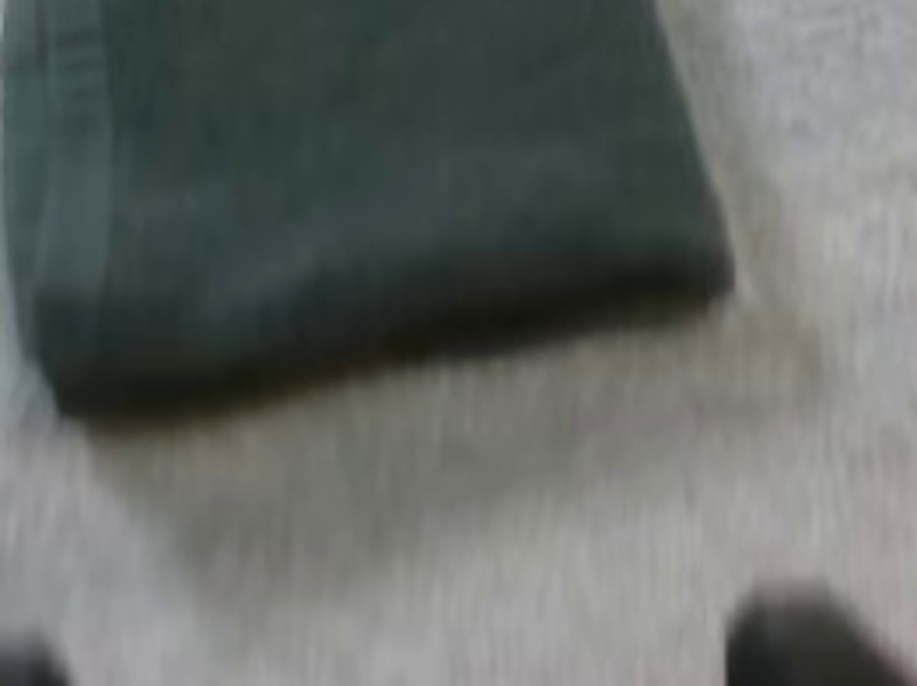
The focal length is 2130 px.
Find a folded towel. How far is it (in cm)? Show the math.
Location: (334, 75)
Opposite edges: (5, 170), (656, 17)
Size in pixels = sqrt((656 - 5)^2 + (170 - 17)^2) = 669 px
True size ≈ 14.7 cm
Depth = focal length * true size / size in pixels = 2130 * 14.7 / 669 = 46.8 cm
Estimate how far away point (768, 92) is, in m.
0.46
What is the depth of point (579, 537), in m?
0.41
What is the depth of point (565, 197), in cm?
43.3
